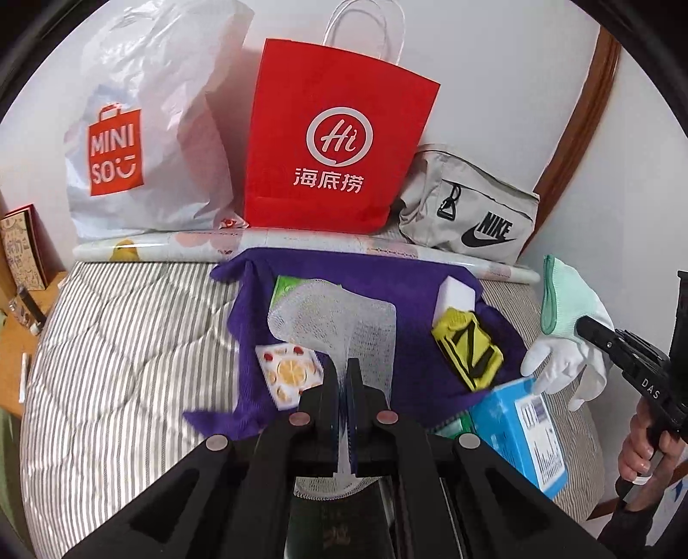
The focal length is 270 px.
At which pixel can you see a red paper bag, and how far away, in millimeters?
(336, 142), 294 millimeters

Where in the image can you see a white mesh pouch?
(331, 318)

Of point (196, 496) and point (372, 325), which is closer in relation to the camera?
point (196, 496)

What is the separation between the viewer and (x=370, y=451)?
6.8 centimetres

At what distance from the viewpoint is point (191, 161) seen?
0.232 metres

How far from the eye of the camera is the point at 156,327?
23.3cm

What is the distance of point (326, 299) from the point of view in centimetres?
13.4

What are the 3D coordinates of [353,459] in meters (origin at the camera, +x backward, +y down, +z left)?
(-0.066, 0.046, -0.004)

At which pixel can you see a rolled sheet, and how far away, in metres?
(181,250), 0.274 metres

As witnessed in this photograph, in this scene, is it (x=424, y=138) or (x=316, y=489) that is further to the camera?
(x=424, y=138)

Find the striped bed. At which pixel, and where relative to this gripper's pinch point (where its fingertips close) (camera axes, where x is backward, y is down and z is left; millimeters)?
[116, 353], offset (-69, 22, 233)

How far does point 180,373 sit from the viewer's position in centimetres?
21.5

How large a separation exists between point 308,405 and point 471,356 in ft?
0.846

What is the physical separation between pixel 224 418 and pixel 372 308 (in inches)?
5.64

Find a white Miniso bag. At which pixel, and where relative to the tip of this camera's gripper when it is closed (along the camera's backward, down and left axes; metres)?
(142,142), offset (-0.047, -0.195, 0.202)

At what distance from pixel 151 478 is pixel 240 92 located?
1.408 feet

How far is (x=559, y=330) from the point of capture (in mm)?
161

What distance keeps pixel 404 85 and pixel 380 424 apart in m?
0.356

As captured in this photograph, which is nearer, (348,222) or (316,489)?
(316,489)

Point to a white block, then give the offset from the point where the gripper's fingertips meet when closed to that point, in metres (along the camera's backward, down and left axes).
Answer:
[458, 293], offset (-0.200, -0.043, -0.160)

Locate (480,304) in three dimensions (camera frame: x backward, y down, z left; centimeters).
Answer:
(-35.0, 0.8, -20.8)

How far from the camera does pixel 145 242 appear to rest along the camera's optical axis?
25.6cm

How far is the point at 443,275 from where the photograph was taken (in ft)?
1.234
